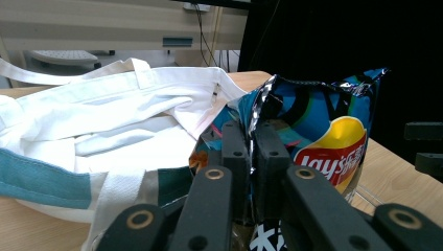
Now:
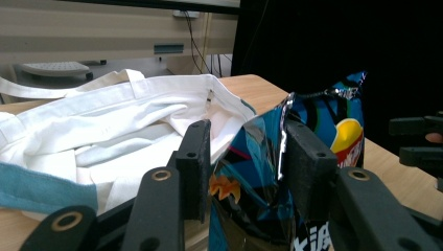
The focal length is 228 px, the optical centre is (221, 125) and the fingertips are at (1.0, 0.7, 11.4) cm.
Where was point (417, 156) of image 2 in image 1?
[435, 163]
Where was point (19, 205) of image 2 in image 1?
[9, 192]
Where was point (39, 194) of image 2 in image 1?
[30, 181]
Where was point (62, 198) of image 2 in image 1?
[53, 186]
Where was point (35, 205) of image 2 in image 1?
[24, 192]
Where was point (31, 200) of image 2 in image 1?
[21, 187]
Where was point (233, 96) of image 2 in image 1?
[241, 91]
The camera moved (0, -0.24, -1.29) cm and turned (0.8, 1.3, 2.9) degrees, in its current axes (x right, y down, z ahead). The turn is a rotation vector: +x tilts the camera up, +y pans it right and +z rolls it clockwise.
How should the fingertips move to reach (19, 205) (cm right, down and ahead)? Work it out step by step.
Match in image 1: (9, 192)
Lens distortion: small
Without the rotation = (9, 192) rotated by (-0.8, -1.3, -2.9) degrees = (2, 208)
Parallax in x = 2 - 19 = -17 px
Pixels from centre = 2 - 221 = -219 px
Depth = (focal length * move right - pixels from centre * move ahead) / parallax = (228 * 0 - (-219) * (-1.29)) / (-17) = (0 - 282.51) / (-17) = -282.51 / (-17) = 16.6 cm
Right of the camera ~ -14.9 cm
Down from the camera ~ 5.9 cm
Offset = (right, down, depth) - fingertips = (-14.9, 5.9, 16.6) - (1.0, 0.7, 11.4) = (-15.9, 5.2, 5.2) cm
Between the fingers? no
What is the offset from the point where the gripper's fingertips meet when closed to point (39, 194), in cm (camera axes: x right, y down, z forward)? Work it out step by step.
Match in image 1: (30, 181)
Lens distortion: small
Without the rotation = (30, 181) rotated by (-0.8, -1.3, -2.9) degrees = (24, 195)
Parallax in x = 24 - 39 = -15 px
Pixels from centre = 24 - 221 = -197 px
Depth = (focal length * move right - pixels from centre * move ahead) / parallax = (228 * 0 - (-197) * (-1.29)) / (-15) = (0 - 254.13) / (-15) = -254.13 / (-15) = 16.9 cm
Right of the camera ~ -13.7 cm
Down from the camera ~ 5.1 cm
Offset = (right, down, depth) - fingertips = (-13.7, 5.1, 16.9) - (1.0, 0.7, 11.4) = (-14.7, 4.4, 5.5) cm
Between the fingers? no
